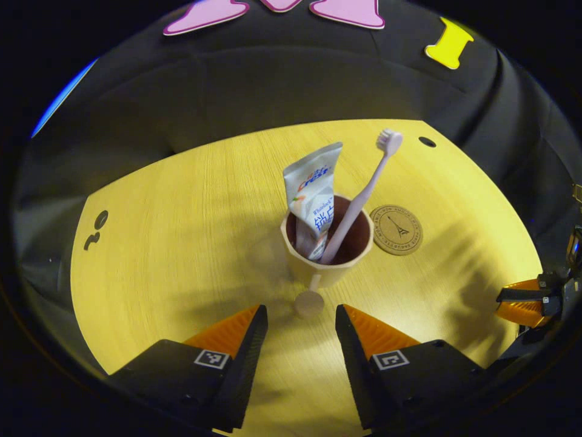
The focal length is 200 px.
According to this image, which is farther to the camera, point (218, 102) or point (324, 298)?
point (218, 102)

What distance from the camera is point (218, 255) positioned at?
25.9 cm

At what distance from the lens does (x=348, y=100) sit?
13.76 inches

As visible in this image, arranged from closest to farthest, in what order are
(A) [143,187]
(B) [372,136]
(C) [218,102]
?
1. (C) [218,102]
2. (A) [143,187]
3. (B) [372,136]

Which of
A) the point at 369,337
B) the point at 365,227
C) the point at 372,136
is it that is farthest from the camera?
the point at 372,136

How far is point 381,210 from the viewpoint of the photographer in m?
0.296

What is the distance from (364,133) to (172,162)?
1.589ft

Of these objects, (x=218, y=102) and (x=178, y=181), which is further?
(x=178, y=181)

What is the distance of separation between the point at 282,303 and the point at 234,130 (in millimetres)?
377

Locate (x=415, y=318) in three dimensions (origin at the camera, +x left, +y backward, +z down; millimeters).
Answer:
(-169, -192, 155)

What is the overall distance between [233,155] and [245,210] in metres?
0.174

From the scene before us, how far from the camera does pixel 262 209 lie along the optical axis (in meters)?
0.302

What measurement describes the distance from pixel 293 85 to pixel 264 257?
13.71 inches

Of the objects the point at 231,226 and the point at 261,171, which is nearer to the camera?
the point at 231,226

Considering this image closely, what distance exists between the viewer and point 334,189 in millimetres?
330

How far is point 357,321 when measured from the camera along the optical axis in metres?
0.104

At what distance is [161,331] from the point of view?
0.188m

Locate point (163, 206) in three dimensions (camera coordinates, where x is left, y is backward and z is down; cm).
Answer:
(24.6, -31.6, -2.9)

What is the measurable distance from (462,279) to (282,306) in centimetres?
29.5

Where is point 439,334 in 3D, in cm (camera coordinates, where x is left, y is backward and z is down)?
(-21.2, -16.7, 18.9)

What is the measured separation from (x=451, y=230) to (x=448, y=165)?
0.840ft

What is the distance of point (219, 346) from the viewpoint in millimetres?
75

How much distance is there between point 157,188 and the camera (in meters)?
0.345
